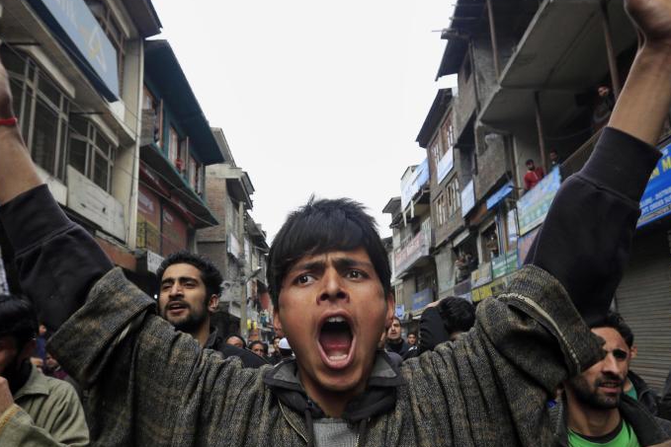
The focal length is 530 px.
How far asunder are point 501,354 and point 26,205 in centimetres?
120

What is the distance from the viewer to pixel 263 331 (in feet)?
154

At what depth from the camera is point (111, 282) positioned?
122 cm

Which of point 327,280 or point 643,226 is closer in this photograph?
point 327,280

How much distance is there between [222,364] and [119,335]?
0.30 m

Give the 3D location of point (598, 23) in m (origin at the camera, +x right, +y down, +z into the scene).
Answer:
(5.34, -4.10, 11.51)

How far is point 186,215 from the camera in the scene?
2374 cm

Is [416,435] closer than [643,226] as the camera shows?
Yes

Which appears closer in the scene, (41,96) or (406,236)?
(41,96)

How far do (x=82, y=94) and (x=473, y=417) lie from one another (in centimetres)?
1372

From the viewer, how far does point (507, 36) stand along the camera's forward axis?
1683 cm

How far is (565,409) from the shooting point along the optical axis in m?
2.70

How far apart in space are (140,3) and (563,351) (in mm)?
17656

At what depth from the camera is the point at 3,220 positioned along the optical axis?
1.25m

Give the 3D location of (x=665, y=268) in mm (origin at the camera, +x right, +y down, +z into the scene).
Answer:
(5819, 821, 9956)

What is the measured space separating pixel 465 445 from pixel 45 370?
7.00 meters

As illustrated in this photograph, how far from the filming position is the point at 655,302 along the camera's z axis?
1022cm

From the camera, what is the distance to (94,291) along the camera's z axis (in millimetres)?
1187

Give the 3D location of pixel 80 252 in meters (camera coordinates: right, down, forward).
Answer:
(-0.62, 0.07, 1.24)

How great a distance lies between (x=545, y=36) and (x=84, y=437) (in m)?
12.2

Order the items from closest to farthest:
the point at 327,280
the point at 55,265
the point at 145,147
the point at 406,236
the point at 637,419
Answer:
the point at 55,265 < the point at 327,280 < the point at 637,419 < the point at 145,147 < the point at 406,236

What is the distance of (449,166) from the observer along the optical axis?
81.6 ft

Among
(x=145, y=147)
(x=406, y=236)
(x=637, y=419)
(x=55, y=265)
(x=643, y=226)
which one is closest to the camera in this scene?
(x=55, y=265)
